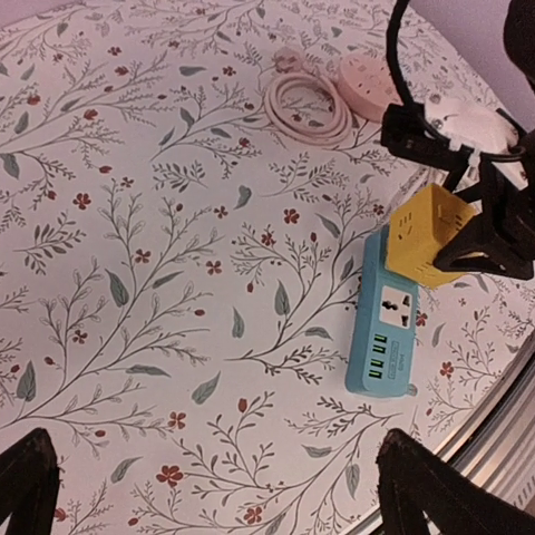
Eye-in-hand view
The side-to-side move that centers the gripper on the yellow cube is 0.164 meters right.
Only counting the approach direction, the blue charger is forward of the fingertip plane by 0.185 meters.
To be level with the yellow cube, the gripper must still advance 0.185 meters.
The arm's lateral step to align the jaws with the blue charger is 0.142 meters right.
